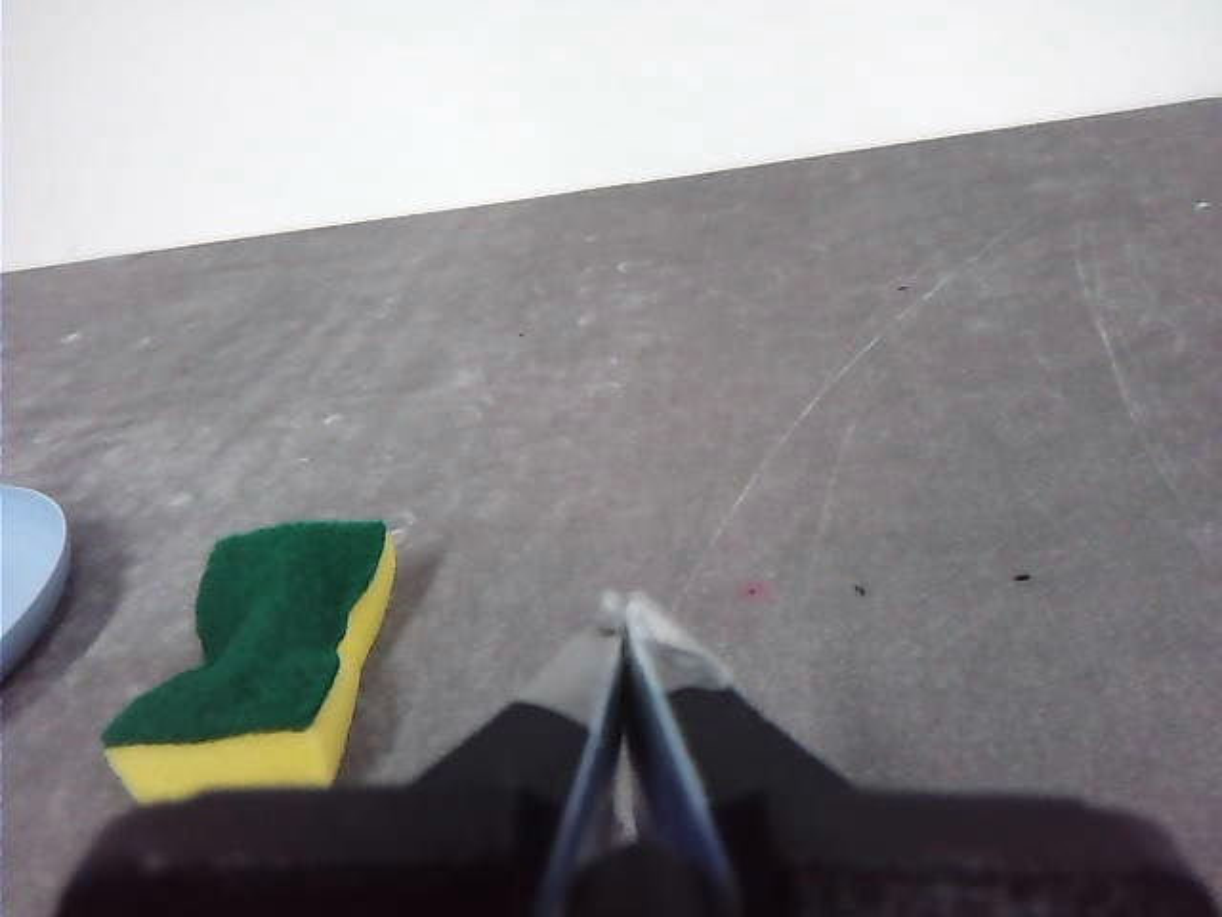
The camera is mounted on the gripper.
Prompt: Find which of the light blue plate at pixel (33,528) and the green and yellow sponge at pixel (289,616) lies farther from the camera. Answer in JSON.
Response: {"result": "light blue plate"}

